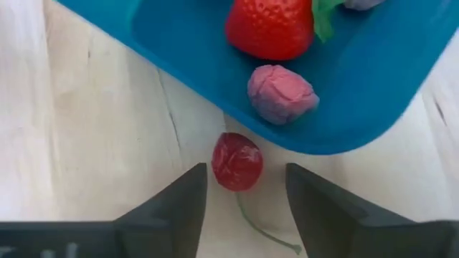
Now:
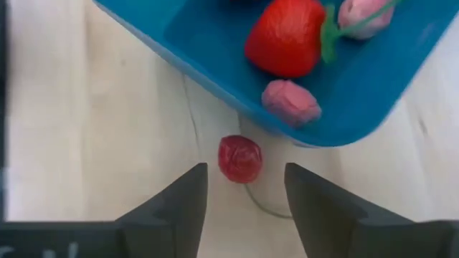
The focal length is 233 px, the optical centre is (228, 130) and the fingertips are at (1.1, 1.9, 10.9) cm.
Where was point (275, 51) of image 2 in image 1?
[259, 32]
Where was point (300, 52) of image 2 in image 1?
[289, 30]
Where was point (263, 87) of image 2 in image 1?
[249, 75]
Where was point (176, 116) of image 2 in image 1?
[153, 115]
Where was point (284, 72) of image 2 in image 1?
[272, 55]
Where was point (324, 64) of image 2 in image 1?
[320, 41]
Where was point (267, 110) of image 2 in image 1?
[254, 104]
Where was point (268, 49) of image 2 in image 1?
[251, 29]
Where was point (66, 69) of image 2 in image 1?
[27, 67]
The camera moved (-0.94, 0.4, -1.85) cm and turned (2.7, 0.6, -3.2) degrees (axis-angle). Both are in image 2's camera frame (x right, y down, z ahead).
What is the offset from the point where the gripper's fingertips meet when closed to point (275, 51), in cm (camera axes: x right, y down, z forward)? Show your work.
Match in image 1: (259, 32)
Lens distortion: small
With the camera's turn undone = (259, 32) rotated by (-2.7, -0.6, 3.2) degrees = (261, 47)
Disparity in x = 261 - 275 = -14 px
Pixels from centre = 261 - 228 = 33 px
Depth = (focal length * move right - pixels from centre * move ahead) / disparity = (233 * (-0.94) - 33 * (-1.85)) / (-14) = (-219.02 - (-61.05)) / (-14) = -157.97 / (-14) = 11.3 cm
Right of the camera = (x - centre x) * depth / focal length = (275 - 228) * 11.3 / 233 = 2.3 cm
Down from the camera = (y - centre y) * depth / focal length = (51 - 130) * 11.3 / 233 = -3.8 cm
From the fingertips = (right, down, depth) - fingertips = (2.3, -3.8, 11.3) - (1.1, 1.9, 10.9) = (1.2, -5.7, 0.4) cm
Between the fingers? no
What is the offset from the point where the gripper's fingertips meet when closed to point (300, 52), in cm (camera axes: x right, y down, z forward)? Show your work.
Match in image 1: (289, 30)
Lens distortion: small
With the camera's turn undone = (289, 30) rotated by (-2.7, -0.6, 3.2) degrees = (290, 46)
Disparity in x = 290 - 300 = -10 px
Pixels from centre = 290 - 228 = 62 px
Depth = (focal length * move right - pixels from centre * move ahead) / disparity = (233 * (-0.94) - 62 * (-1.85)) / (-10) = (-219.02 - (-114.7)) / (-10) = -104.32 / (-10) = 10.4 cm
Right of the camera = (x - centre x) * depth / focal length = (300 - 228) * 10.4 / 233 = 3.2 cm
Down from the camera = (y - centre y) * depth / focal length = (52 - 130) * 10.4 / 233 = -3.5 cm
From the fingertips = (right, down, depth) - fingertips = (3.2, -3.5, 10.4) - (1.1, 1.9, 10.9) = (2.1, -5.4, -0.5) cm
Between the fingers? no
